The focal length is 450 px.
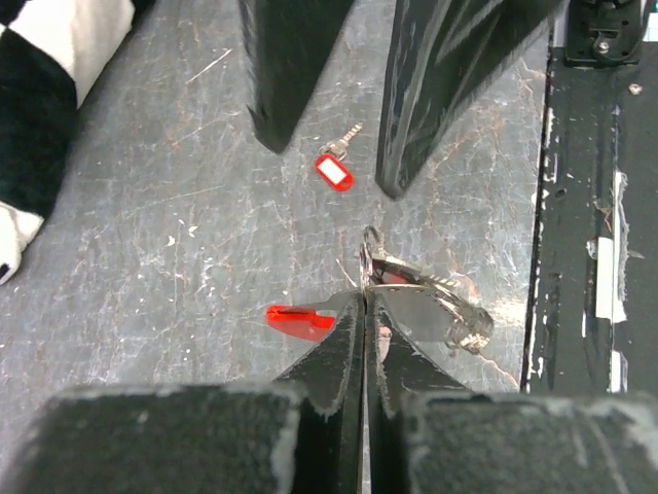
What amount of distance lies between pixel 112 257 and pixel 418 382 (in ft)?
1.539

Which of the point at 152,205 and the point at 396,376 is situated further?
the point at 152,205

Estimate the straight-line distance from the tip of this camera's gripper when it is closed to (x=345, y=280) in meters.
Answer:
0.255

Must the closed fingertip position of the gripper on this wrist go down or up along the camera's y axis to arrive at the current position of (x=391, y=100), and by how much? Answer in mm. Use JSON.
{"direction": "up", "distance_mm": 55}

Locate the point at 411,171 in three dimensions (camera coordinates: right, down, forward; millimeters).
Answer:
(23, -21, 121)

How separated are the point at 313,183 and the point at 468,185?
0.501 ft

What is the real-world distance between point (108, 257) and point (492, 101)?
426 mm

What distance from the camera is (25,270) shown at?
0.506m

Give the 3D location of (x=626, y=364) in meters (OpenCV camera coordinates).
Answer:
(0.224, 0.089, 0.312)

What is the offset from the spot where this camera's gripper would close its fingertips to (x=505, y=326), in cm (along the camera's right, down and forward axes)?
(13.1, 4.6, 20.1)

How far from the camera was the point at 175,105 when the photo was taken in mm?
544

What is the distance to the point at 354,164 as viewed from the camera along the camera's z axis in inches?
17.58

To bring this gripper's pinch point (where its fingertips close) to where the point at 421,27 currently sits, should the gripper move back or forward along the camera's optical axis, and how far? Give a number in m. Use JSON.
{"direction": "back", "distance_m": 0.052}

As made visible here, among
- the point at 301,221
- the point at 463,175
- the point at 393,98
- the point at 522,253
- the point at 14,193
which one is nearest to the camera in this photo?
the point at 393,98

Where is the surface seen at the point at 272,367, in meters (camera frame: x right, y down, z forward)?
(-0.047, 0.105, 0.390)

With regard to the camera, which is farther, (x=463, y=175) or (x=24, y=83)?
(x=24, y=83)

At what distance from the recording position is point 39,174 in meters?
0.499

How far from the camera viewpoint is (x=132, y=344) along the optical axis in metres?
0.437

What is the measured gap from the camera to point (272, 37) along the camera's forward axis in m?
0.129

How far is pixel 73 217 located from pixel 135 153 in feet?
0.316

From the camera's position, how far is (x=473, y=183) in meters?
0.404

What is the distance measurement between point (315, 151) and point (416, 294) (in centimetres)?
32.7

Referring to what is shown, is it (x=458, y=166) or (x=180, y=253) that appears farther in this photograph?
(x=180, y=253)

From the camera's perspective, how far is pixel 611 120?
0.388 meters

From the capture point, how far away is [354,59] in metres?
0.500

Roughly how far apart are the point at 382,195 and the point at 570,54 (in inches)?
9.27

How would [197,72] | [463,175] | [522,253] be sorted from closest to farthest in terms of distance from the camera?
[522,253] < [463,175] < [197,72]
